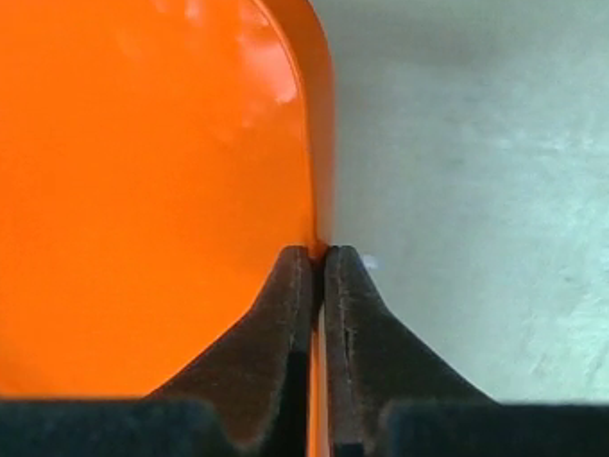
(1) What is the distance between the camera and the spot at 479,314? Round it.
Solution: 10 in
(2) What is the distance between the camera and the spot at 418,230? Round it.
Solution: 9 in
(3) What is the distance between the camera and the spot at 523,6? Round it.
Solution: 8 in
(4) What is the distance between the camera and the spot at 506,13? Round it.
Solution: 8 in
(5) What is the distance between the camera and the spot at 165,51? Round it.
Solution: 6 in
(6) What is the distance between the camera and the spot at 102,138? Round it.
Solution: 7 in
